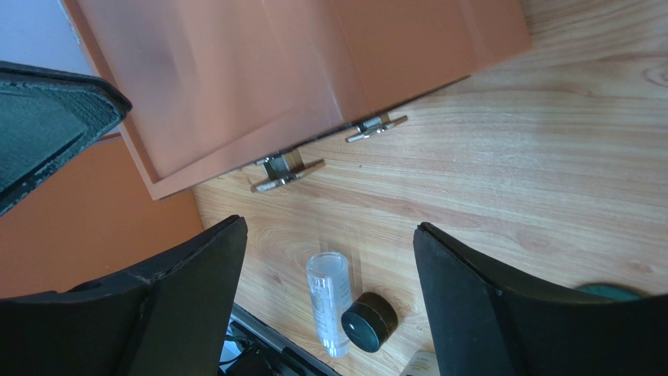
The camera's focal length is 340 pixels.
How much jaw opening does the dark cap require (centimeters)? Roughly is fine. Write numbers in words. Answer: Five centimetres.
